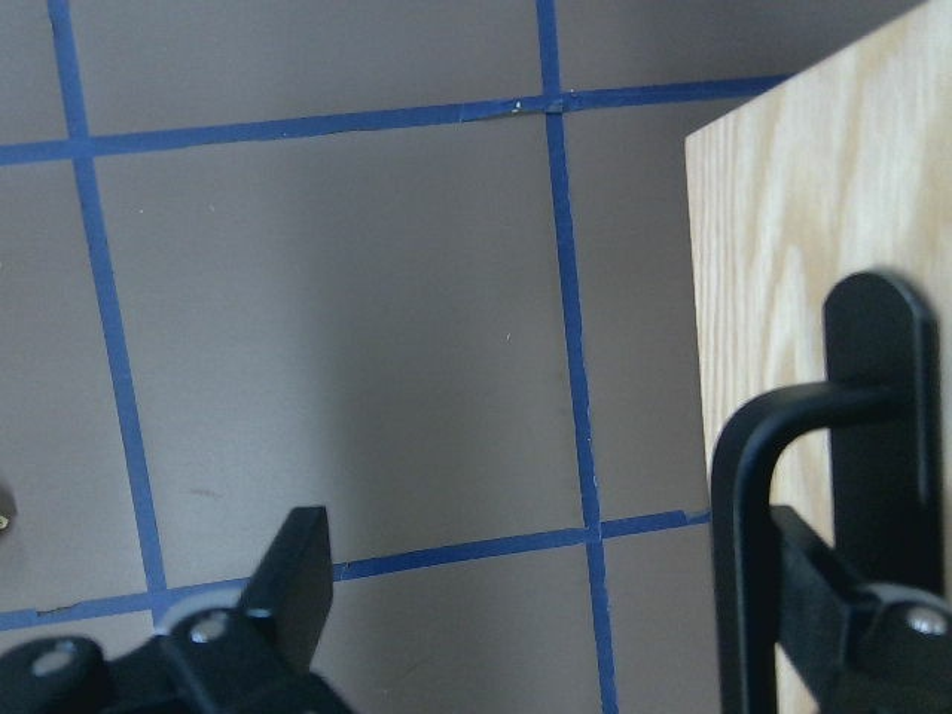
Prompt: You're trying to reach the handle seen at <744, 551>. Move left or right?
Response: The handle seen at <744, 551>? right.

